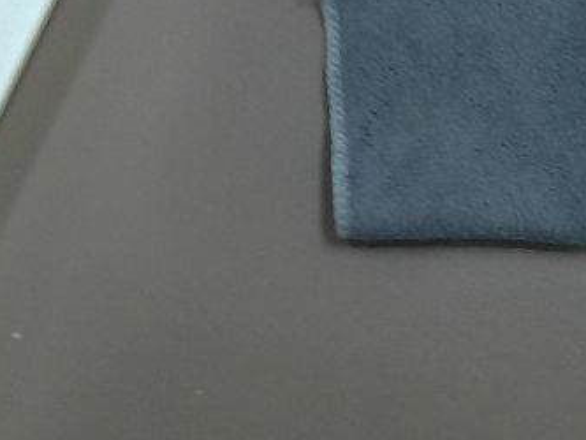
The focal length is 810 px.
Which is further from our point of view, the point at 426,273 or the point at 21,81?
the point at 21,81

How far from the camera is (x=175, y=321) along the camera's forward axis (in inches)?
12.89

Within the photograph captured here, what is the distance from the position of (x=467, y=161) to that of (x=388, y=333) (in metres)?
0.075

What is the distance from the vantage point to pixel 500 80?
0.320 metres

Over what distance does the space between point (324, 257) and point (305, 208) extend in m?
0.022

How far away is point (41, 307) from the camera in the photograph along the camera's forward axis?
1.092 ft

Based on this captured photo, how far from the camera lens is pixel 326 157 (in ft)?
1.089

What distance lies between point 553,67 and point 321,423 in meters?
0.168

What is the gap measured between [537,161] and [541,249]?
1.39 inches

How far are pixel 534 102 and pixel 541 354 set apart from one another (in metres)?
0.100

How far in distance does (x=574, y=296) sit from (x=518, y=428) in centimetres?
5.6

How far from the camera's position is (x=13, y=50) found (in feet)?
1.146

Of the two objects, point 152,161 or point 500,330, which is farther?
point 152,161

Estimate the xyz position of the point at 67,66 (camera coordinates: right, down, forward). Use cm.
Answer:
(-9.3, -6.4, 34.8)

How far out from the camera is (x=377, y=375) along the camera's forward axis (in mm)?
316

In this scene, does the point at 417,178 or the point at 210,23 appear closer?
the point at 417,178

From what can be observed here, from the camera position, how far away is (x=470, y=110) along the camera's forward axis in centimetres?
32.0

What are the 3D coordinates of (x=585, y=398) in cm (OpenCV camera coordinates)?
(11.3, 6.9, 30.7)

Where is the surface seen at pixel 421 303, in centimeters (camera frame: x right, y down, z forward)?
(5.1, 3.3, 31.9)

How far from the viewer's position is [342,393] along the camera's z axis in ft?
1.038

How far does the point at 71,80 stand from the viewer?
34.7 cm
